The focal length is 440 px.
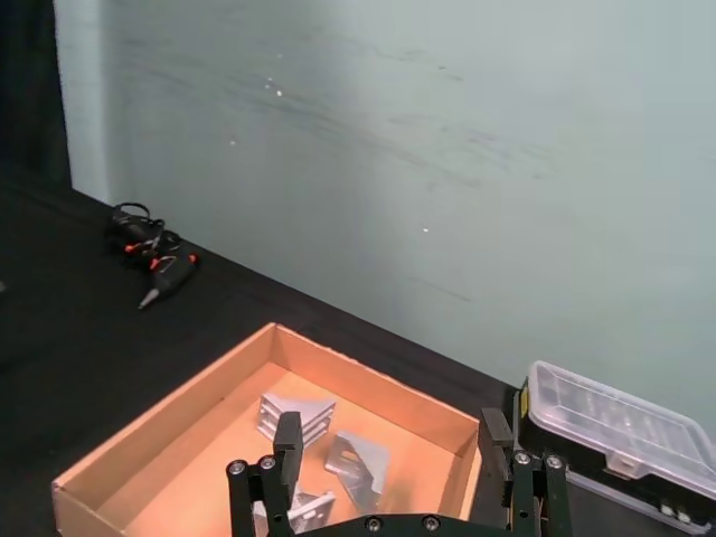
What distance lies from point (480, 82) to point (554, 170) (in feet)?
0.54

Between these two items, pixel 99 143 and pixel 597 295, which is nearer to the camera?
pixel 597 295

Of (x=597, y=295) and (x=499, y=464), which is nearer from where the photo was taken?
(x=499, y=464)

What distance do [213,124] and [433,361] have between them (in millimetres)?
631

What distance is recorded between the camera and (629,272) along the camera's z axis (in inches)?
24.53

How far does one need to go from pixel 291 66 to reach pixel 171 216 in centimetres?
42.8

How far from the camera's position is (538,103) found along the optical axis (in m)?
0.60

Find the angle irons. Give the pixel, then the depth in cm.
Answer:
(316,415), 31.0 cm

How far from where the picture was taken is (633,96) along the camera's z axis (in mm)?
557

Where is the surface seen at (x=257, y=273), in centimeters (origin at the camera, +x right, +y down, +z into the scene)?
(-12.1, 0.5, 53.9)

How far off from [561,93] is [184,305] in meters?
0.55

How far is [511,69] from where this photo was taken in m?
0.60

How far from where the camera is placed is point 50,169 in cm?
100.9

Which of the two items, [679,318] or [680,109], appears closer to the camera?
[680,109]

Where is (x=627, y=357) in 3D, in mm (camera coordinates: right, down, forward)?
(409, 133, 662)

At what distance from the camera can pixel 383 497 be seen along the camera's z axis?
304 millimetres

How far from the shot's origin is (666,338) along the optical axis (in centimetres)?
63.1

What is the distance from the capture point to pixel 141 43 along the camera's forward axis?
84.1 centimetres
